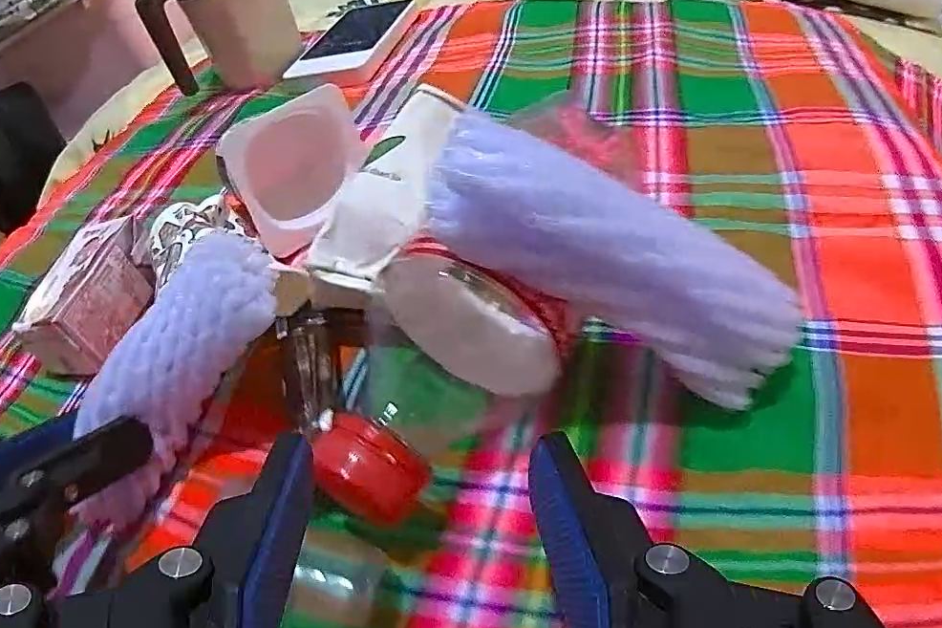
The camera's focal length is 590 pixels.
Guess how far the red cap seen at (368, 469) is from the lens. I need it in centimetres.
Somewhere near 14.0 cm.
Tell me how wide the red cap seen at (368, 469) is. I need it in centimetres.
It's about 2.9 cm across.
